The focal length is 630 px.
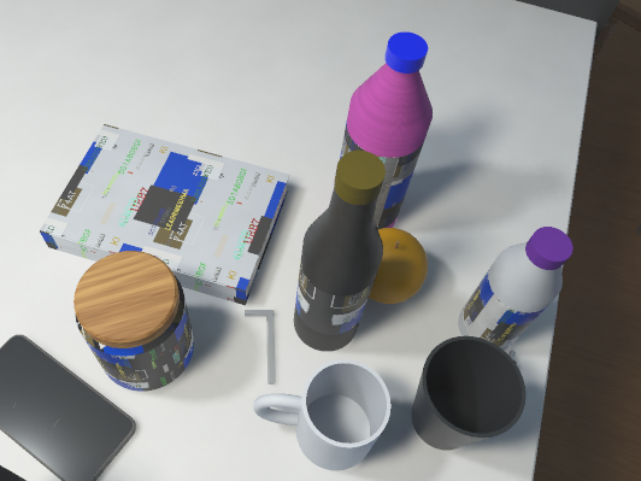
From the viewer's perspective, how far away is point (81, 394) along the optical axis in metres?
0.520

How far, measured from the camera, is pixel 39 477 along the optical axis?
491mm

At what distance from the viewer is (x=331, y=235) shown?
42.9cm

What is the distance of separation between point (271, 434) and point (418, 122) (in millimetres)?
285

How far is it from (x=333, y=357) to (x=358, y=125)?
0.679 ft

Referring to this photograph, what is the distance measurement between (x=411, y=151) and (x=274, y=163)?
0.638ft

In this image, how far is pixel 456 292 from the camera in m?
0.612

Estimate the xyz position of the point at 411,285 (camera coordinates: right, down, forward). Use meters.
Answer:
(0.080, 0.039, 0.557)

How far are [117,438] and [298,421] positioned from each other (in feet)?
0.488

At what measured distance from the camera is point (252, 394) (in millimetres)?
542

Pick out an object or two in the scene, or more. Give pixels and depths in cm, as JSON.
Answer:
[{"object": "cup", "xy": [466, 393], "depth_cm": 54.3}, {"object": "bottle", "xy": [340, 256], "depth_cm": 43.6}, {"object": "mug", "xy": [335, 411], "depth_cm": 53.7}]

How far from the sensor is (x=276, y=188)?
2.033 ft

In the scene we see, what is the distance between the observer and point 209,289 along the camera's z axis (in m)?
0.577

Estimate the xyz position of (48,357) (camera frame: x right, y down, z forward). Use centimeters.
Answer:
(-23.5, 10.1, 53.4)

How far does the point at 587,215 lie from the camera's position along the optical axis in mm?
1499
